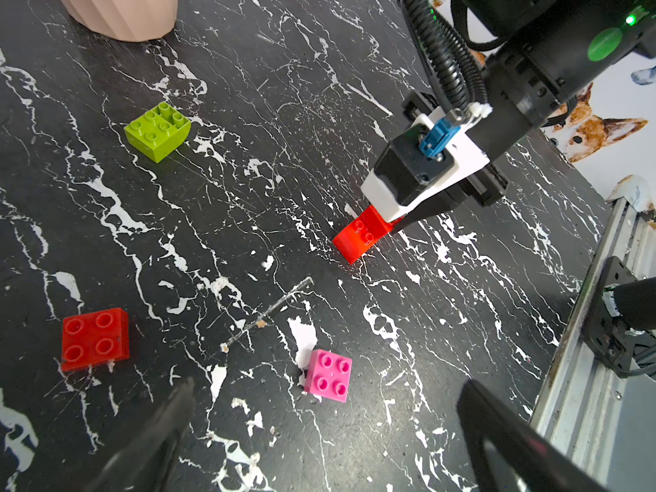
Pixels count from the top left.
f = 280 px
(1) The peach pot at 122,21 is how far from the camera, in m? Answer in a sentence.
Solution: The peach pot at 122,21 sits about 0.274 meters away.
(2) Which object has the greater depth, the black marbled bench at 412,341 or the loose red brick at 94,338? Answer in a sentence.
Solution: The black marbled bench is further away.
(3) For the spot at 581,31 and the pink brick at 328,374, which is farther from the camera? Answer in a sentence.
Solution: The more distant is the pink brick at 328,374.
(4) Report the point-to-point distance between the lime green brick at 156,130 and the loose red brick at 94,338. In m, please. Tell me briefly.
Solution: Close to 0.171 meters.
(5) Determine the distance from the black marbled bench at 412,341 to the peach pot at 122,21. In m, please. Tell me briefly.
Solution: Roughly 0.425 meters.
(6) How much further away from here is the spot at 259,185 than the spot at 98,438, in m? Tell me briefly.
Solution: 0.108 meters farther.
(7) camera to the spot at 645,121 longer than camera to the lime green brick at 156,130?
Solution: yes
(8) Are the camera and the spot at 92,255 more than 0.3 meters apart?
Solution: no
